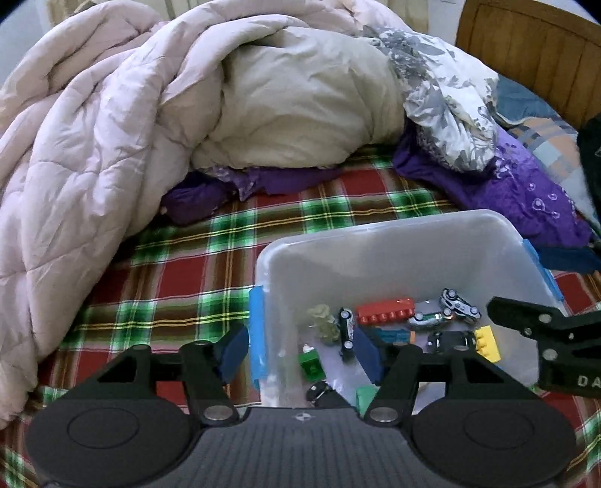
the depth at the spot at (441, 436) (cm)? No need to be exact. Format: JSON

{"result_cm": 5}

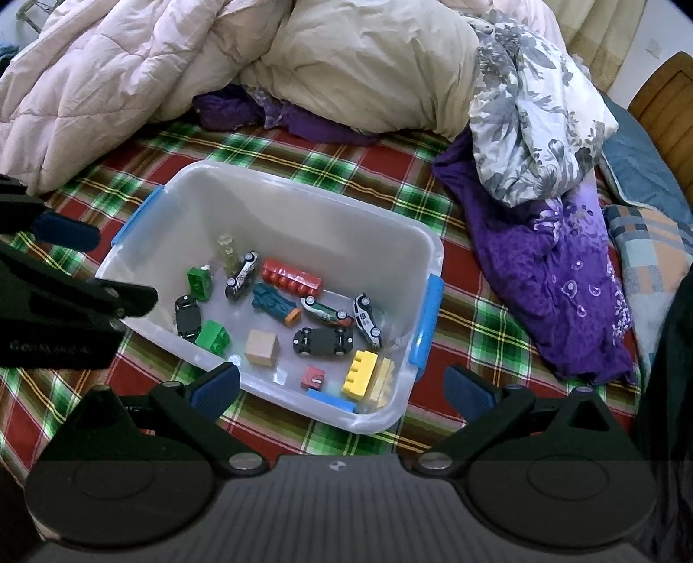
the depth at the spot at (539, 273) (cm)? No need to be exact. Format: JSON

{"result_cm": 39}

